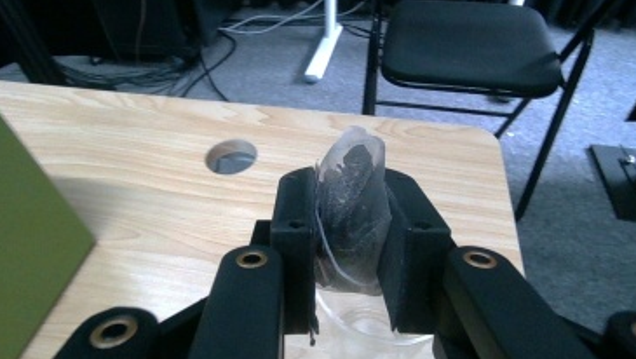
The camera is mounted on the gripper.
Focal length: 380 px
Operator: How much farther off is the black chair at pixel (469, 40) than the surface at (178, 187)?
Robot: 51 cm
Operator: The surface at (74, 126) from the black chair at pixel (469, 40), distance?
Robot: 79 cm
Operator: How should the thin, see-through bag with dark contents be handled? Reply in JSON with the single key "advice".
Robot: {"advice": "Hold it gently but securely, so that the thin bag doesn't tear or spill its dark contents."}
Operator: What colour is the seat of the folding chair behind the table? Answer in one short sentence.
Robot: The seat of the chair is black.
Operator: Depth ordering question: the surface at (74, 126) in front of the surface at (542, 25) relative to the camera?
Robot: yes
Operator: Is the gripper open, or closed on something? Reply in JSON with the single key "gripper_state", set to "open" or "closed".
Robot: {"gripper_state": "closed"}
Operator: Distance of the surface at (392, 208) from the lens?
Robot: 9 cm
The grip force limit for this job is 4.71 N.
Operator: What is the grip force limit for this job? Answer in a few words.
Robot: 4.71 N
